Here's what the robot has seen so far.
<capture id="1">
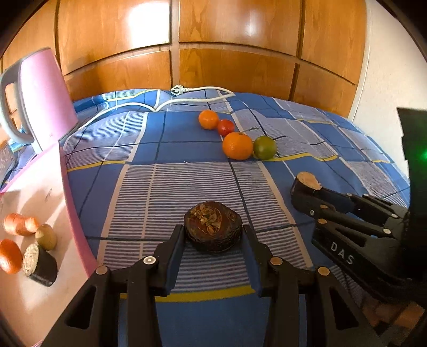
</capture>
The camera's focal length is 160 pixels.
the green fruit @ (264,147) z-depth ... 20 cm
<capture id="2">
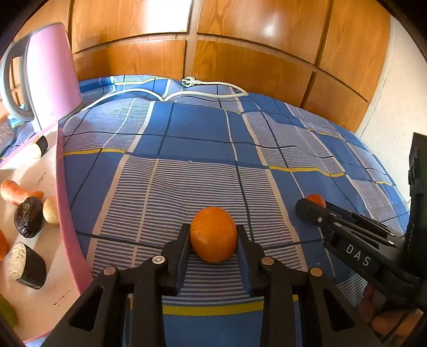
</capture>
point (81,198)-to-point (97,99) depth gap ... 17 cm
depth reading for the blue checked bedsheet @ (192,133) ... 23 cm
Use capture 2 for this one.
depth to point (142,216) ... 13 cm
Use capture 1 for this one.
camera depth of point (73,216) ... 11 cm
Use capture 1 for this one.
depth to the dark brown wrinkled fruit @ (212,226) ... 11 cm
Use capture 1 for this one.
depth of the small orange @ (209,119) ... 25 cm
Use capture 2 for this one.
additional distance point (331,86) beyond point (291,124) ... 6 cm
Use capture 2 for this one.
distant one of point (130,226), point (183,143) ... Point (183,143)
